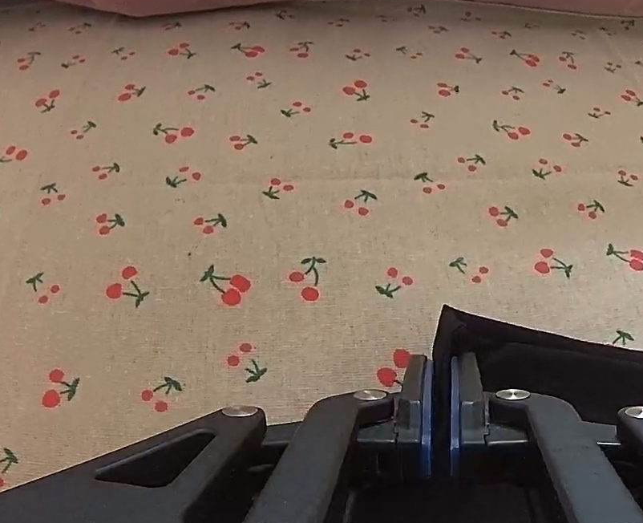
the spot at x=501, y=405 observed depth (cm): 10.4
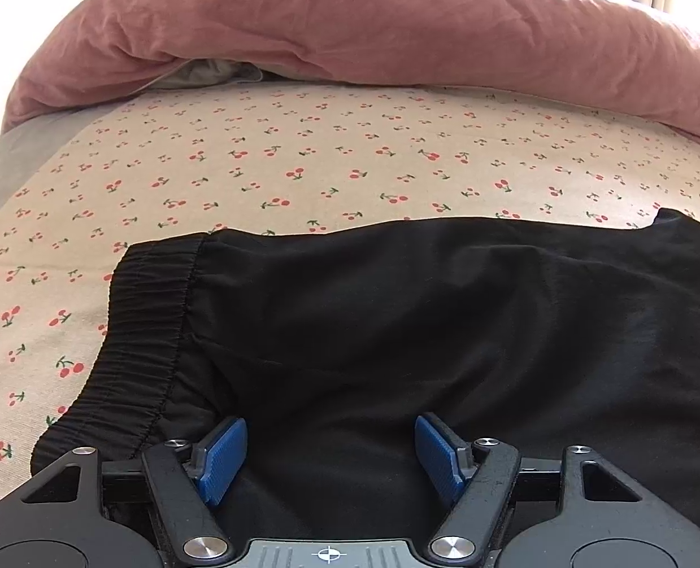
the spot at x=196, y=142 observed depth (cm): 36.2
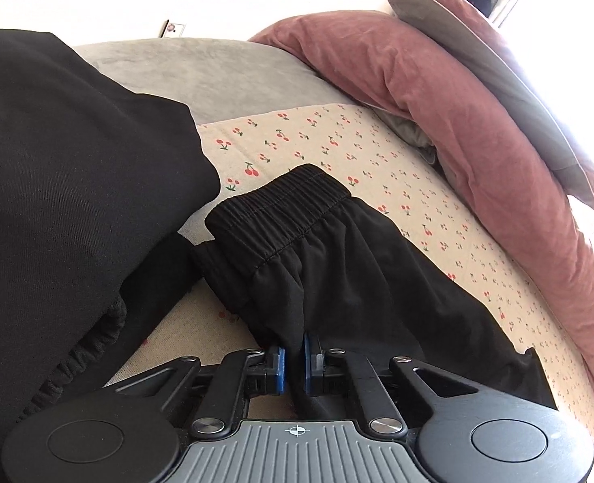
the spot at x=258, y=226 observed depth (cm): 15.1
